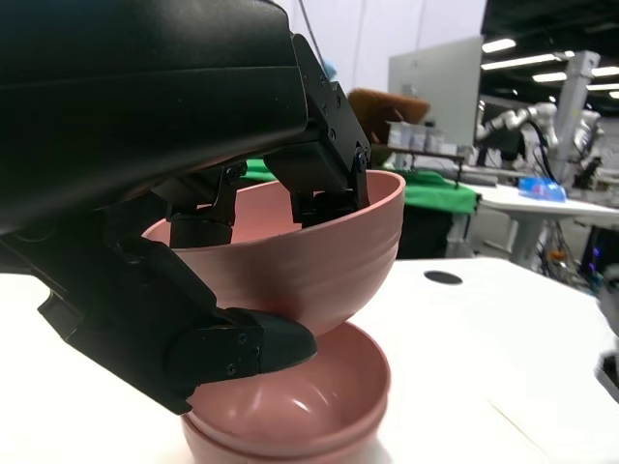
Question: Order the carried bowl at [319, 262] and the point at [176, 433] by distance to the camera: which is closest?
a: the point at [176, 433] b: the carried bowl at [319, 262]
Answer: b

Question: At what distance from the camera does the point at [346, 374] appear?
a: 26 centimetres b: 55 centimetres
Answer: a

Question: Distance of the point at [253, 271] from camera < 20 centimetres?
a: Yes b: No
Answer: a

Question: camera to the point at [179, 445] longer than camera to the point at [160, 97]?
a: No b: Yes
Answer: b

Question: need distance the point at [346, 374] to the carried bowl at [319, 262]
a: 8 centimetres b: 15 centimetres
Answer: b

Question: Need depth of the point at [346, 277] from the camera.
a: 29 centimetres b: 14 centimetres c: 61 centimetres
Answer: b

